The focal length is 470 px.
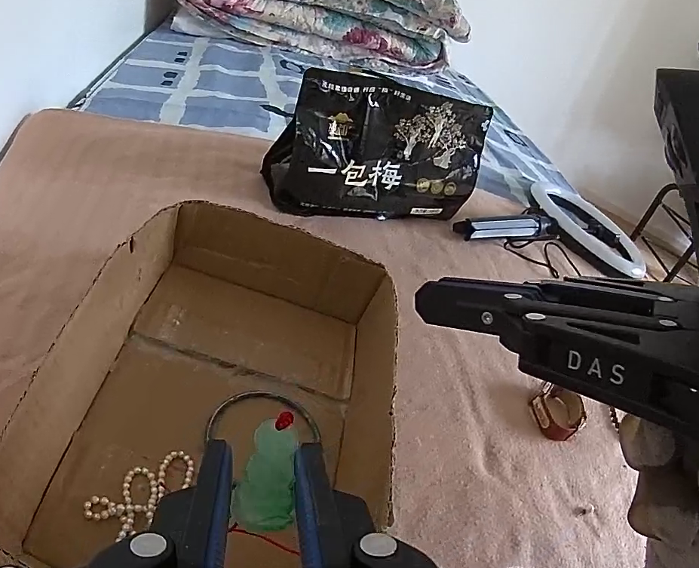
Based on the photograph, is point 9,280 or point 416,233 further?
point 416,233

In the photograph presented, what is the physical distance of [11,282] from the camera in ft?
0.92

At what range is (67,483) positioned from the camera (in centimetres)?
19.4

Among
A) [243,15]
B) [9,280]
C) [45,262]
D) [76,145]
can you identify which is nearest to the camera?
[9,280]

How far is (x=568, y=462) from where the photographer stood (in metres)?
0.34

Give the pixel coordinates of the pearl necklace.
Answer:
(141,496)

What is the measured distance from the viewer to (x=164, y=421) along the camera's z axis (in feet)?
0.81

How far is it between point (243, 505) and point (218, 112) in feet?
2.02

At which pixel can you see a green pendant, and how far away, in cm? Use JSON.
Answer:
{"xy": [269, 485], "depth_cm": 10.8}

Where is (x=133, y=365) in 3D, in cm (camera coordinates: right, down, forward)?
(-13.4, 5.0, 26.6)

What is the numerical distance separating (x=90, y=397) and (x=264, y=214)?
25.7 cm

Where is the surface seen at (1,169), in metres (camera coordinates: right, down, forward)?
(-0.334, -0.127, 0.358)

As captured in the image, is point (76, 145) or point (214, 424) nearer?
point (214, 424)

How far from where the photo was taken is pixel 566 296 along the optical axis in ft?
0.63

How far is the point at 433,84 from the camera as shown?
1249mm

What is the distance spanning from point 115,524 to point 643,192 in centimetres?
255.3

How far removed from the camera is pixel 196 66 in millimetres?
782

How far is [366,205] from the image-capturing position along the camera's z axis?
49.1 cm

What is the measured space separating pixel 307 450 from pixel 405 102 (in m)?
0.40
